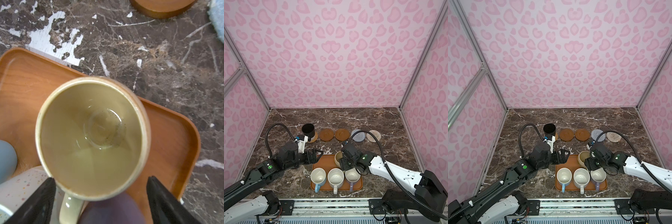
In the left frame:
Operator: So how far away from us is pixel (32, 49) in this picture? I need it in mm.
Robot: About 194 mm
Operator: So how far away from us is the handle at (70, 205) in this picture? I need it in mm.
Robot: About 103 mm
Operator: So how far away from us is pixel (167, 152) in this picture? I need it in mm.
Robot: About 173 mm
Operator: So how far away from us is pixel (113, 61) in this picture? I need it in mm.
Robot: About 186 mm
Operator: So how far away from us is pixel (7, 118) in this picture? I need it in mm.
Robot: About 188 mm
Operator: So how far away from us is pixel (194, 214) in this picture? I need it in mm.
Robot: About 173 mm
